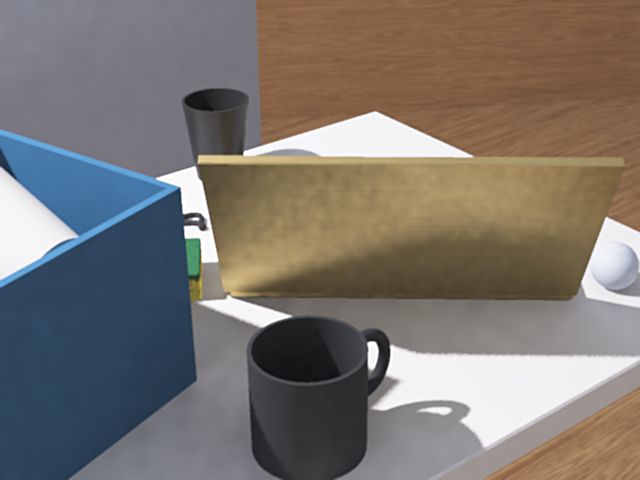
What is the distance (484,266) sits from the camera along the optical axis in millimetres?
879

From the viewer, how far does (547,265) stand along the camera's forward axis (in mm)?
875

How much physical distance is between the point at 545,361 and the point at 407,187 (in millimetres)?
189

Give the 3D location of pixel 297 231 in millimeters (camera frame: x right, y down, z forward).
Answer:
(-18, -7, 840)

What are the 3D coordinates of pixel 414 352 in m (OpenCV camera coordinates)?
(0.077, 0.092, 0.855)

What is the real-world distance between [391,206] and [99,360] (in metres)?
0.250

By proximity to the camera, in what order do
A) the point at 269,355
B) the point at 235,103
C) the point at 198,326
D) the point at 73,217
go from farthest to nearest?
the point at 235,103 → the point at 198,326 → the point at 73,217 → the point at 269,355

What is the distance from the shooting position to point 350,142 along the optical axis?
1.232 meters

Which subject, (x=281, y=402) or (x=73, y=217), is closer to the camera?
(x=281, y=402)

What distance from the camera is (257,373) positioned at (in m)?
0.695

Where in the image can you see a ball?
(614, 265)

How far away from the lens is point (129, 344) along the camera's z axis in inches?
29.20

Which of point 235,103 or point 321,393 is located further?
point 235,103

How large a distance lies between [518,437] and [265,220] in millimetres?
256

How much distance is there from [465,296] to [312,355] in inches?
8.23

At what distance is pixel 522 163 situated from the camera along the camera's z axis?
0.758m

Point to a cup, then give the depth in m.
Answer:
[216, 124], 1.091 m

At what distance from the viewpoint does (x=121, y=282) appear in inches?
28.19

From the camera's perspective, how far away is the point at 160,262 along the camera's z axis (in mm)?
746
